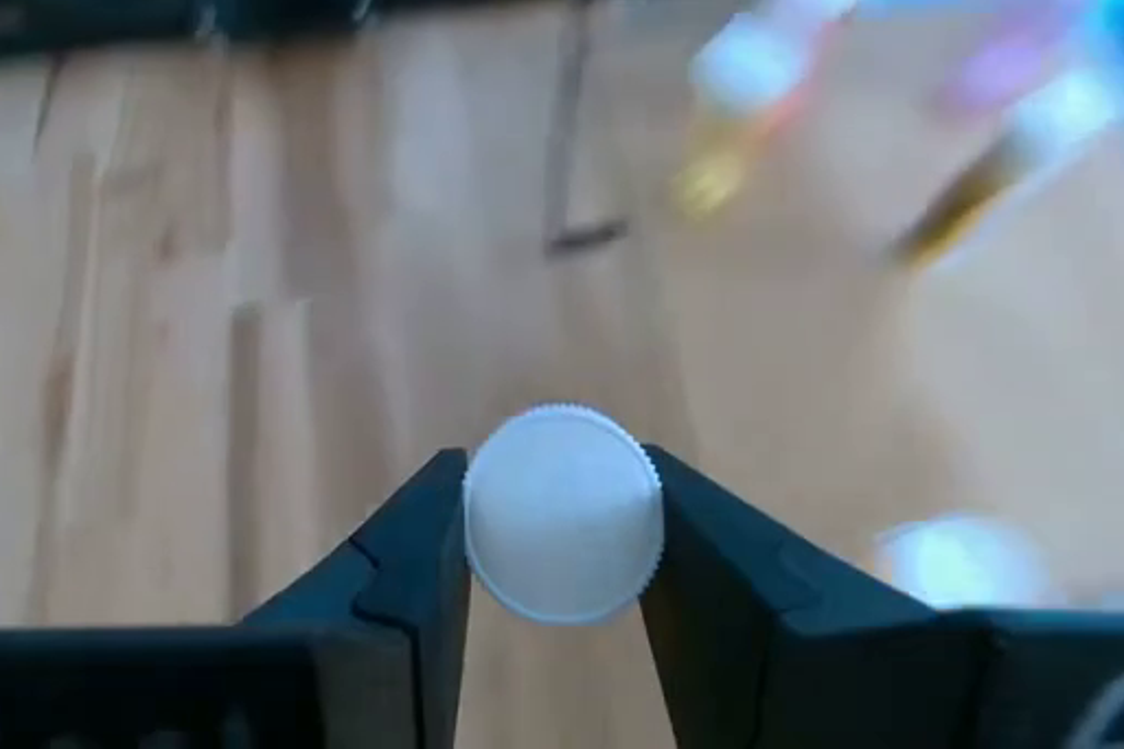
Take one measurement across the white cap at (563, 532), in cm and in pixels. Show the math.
Real size ≈ 2.7 cm
Edges: (563, 406), (563, 623)
Apparent size = 623 - 406 = 217 px
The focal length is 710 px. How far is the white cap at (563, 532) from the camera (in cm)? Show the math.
Distance = focal length * real size / apparent size = 710 * 2.7 / 217 = 8.8 cm
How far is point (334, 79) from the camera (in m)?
0.476
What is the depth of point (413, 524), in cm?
7.8
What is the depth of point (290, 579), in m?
0.347
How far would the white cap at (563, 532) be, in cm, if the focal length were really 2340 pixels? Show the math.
Distance = focal length * real size / apparent size = 2340 * 2.7 / 217 = 29.1 cm
